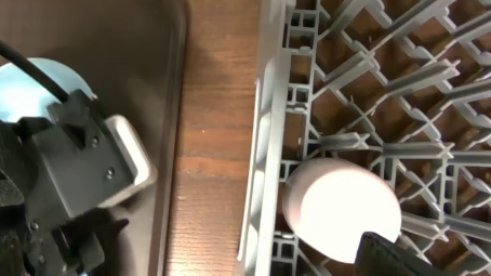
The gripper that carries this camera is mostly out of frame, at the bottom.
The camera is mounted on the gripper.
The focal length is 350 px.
the grey rack at (460,162) L/R of the jaws = right
depth at the grey rack at (460,162) (m) = 0.273
